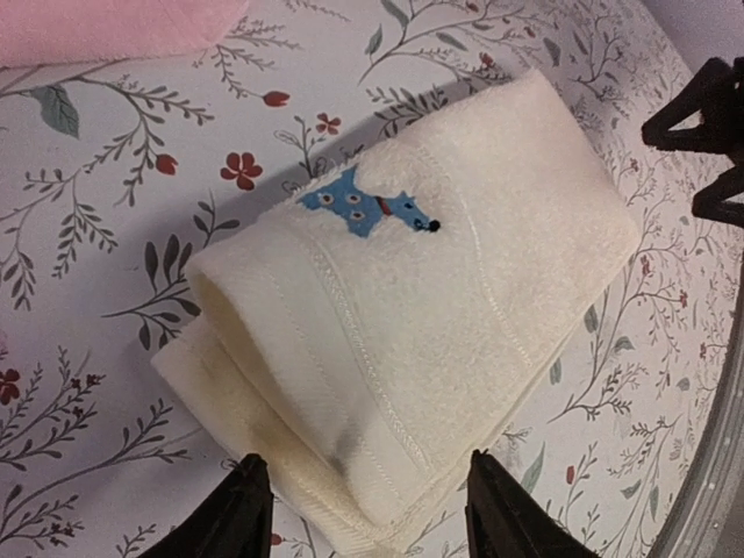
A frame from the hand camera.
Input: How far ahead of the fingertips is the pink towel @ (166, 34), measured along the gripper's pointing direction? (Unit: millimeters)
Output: 110 mm.
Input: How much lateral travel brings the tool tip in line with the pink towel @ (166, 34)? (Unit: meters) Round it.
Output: 0.09 m left.
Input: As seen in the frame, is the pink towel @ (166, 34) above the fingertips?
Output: Yes.
